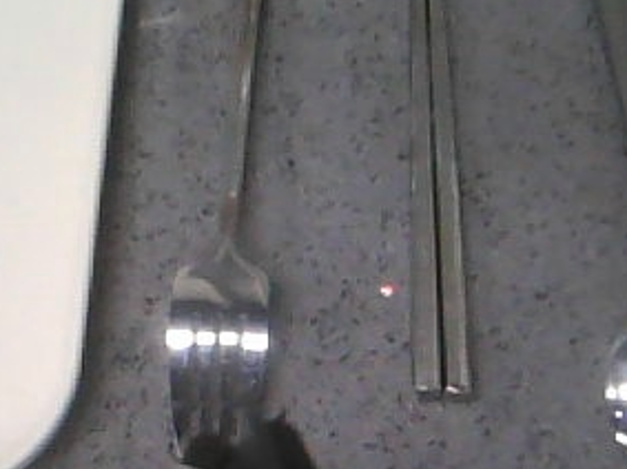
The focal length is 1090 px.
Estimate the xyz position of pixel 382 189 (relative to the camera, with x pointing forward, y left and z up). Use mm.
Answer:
(292, -18, 12)

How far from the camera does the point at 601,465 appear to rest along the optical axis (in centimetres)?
25.7

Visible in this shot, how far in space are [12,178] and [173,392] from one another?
0.076 m

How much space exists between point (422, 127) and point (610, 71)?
0.186 feet

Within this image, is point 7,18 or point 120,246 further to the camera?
point 7,18

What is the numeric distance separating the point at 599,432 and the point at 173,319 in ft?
0.341

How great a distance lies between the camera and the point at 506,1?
326 mm

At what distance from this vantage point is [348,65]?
31.2 cm

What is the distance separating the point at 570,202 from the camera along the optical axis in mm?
292

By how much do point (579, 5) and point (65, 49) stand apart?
5.91 inches

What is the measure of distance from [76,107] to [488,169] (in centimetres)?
11.4

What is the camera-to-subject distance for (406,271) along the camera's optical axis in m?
0.281

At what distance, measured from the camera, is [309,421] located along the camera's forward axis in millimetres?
260

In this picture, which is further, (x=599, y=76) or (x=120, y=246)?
(x=599, y=76)

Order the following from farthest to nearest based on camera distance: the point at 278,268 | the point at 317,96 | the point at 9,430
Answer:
1. the point at 317,96
2. the point at 278,268
3. the point at 9,430

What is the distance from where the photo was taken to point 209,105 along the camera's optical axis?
30.4cm

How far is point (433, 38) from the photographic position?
0.316m

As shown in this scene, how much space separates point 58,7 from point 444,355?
15.3cm

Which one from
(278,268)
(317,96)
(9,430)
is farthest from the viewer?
(317,96)

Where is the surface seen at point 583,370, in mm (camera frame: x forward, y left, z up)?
(269, -64, -32)

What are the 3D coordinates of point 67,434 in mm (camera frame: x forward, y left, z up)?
(256, 58, -48)

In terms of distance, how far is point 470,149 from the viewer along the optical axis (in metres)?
0.299

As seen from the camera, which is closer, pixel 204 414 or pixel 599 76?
pixel 204 414
